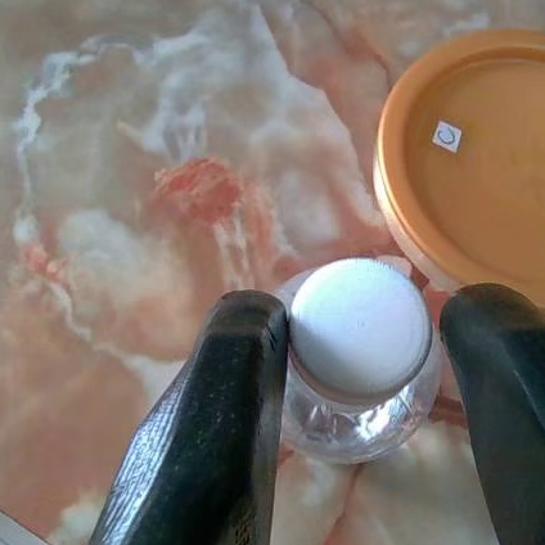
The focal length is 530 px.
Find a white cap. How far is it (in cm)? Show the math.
Pixel: (359, 315)
Endpoints: (361, 259), (361, 404)
Apparent size = 404 - 259 = 145 px
True size ≈ 2.8 cm
Depth = focal length * true size / apparent size = 530 * 2.8 / 145 = 10.2 cm
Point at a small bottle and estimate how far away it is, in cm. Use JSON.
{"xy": [365, 345], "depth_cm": 9.7}
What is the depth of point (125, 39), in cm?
28.6
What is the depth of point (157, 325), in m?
0.237
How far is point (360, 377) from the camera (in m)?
0.095
